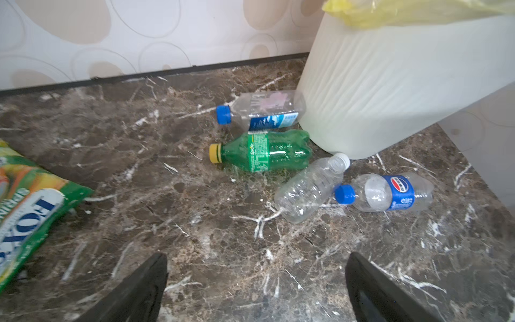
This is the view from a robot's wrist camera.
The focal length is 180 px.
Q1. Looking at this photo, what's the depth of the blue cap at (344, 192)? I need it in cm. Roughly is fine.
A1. 29 cm

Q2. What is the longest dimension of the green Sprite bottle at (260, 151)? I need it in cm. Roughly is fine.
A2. 16 cm

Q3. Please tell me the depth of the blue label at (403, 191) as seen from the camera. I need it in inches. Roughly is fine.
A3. 11 in

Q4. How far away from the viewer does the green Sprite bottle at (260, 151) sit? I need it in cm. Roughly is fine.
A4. 27 cm

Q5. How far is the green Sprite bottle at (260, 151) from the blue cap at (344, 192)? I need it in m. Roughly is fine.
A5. 0.15 m

